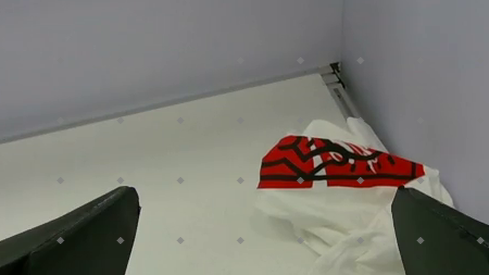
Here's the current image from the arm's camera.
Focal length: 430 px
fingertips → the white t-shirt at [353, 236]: 0.409 metres
